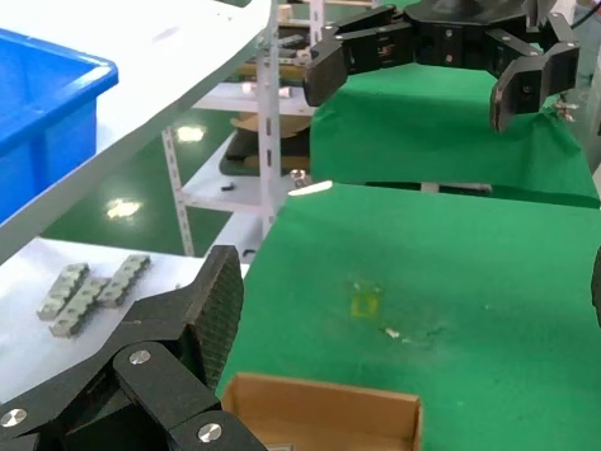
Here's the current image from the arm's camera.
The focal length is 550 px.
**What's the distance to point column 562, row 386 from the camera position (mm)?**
556 millimeters

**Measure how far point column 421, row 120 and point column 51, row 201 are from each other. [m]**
1.086 meters

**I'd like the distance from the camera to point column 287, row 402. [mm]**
528 millimeters

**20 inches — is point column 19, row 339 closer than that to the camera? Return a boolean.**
false

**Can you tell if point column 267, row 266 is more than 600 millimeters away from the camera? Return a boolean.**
true

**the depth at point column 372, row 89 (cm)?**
133.0 centimeters

